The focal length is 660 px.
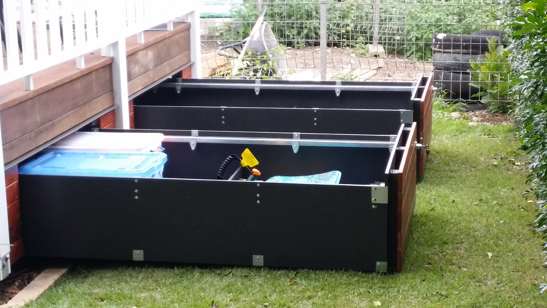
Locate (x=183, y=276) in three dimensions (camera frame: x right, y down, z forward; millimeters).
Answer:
(-478, 647, 3484)

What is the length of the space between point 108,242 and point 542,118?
2330 mm

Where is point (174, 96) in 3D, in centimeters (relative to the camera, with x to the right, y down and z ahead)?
(-85, -49, 562)

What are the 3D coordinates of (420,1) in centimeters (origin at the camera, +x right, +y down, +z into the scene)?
(209, -217, 934)

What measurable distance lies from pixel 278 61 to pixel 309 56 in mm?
1178

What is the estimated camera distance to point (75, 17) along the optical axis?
4105 mm

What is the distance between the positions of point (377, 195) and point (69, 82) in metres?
1.97

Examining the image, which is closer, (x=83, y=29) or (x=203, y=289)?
(x=203, y=289)

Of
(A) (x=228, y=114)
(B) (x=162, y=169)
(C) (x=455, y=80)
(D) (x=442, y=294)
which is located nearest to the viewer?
(D) (x=442, y=294)

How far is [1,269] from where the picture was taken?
323 cm

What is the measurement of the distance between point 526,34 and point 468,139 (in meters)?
2.38

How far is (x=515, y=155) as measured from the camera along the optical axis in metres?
5.80

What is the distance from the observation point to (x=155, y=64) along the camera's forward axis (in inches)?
211

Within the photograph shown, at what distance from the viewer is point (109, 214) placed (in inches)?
138

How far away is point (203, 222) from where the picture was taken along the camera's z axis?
3.46 metres

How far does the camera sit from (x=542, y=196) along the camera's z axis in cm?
341

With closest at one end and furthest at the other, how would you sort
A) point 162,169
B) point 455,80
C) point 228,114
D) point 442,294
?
point 442,294
point 162,169
point 228,114
point 455,80

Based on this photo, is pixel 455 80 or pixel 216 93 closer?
pixel 216 93

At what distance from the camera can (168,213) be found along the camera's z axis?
346cm

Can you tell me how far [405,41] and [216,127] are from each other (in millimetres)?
4121

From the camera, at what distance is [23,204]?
350 centimetres

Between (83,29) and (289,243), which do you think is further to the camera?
(83,29)

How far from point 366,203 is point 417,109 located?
1770 millimetres
